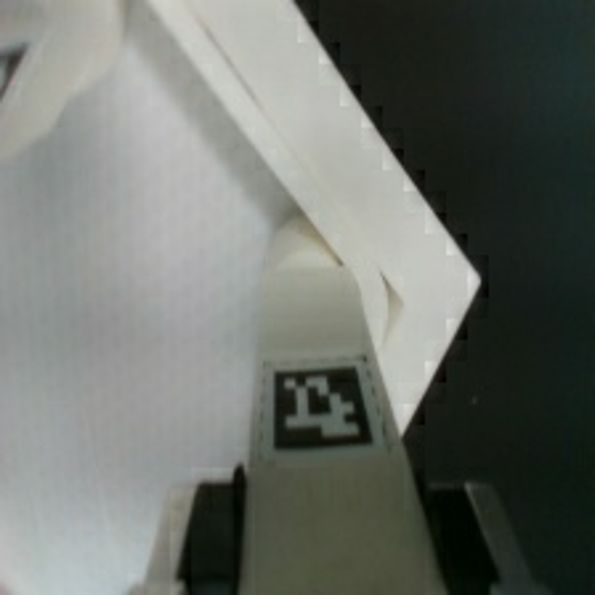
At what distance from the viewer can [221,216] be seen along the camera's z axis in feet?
0.55

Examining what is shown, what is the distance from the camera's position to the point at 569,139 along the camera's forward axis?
17.0 centimetres

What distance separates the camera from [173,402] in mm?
183

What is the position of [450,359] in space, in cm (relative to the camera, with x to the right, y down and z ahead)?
(6.6, 1.7, 18.8)

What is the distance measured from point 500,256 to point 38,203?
0.616 ft

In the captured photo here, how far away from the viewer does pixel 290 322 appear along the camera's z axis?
0.11 m

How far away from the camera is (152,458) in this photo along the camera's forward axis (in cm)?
18.8

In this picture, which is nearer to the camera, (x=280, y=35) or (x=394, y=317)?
(x=280, y=35)

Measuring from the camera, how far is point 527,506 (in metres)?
0.21

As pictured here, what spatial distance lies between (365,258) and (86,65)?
0.318ft

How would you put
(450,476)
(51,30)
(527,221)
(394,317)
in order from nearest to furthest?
(51,30)
(394,317)
(527,221)
(450,476)

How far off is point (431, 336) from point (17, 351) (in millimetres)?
168

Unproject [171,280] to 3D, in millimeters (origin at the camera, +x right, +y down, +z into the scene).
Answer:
(-53, -3, 172)

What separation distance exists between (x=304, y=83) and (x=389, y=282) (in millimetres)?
49

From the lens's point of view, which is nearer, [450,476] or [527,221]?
[527,221]

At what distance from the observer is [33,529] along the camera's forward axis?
0.19 metres

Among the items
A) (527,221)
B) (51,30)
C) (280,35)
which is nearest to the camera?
(51,30)

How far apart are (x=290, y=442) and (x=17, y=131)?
8.6 cm

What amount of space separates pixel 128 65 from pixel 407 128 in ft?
0.35

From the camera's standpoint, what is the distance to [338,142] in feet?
0.45

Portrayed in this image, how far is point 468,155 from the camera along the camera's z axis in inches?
6.68

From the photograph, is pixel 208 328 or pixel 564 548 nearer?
pixel 208 328

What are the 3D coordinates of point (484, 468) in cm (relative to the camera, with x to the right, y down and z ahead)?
(8.7, 4.7, 20.1)
